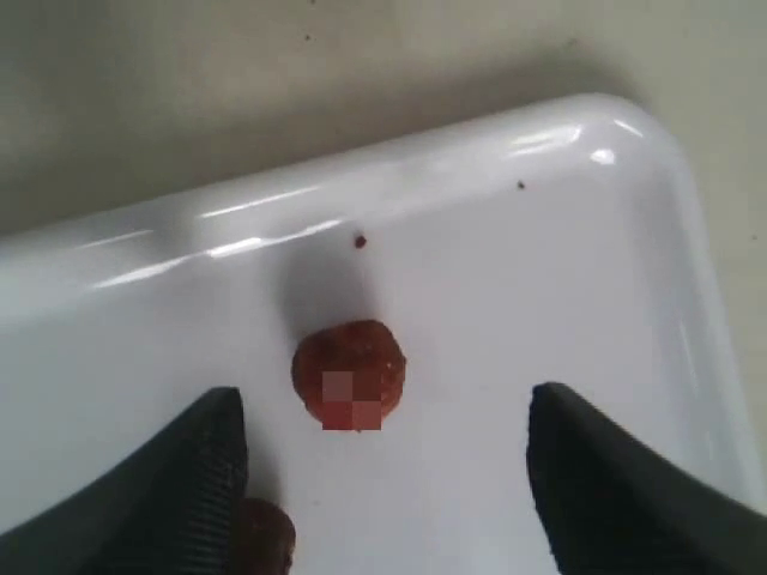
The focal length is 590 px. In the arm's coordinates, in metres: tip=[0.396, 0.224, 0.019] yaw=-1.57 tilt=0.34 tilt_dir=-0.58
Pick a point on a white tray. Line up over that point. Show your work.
White tray: at (573, 278)
Spot straight below the gripper: (374, 406)
Error right in the picture ≈ 0.061 m
Error up in the picture ≈ 0.028 m
Picture right, in the arm's axes = (cos(yaw), sin(yaw)) = (cos(-1.57), sin(-1.57)) = (0.001, -1.000)
Picture up, in the arm's axes = (-sin(yaw), cos(yaw)) = (1.000, 0.001)
Move = error right × picture right + error up × picture up = 0.061 × (0.001, -1.000) + 0.028 × (1.000, 0.001) = (0.028, -0.061) m
New position = tip + move = (0.396, 0.224) + (0.028, -0.061) = (0.424, 0.163) m
Distance to move = √(0.028² + (-0.061)²) = 0.067 m
Lined up to begin with (within 0.02 m)? 0.067 ≥ 0.02, so no
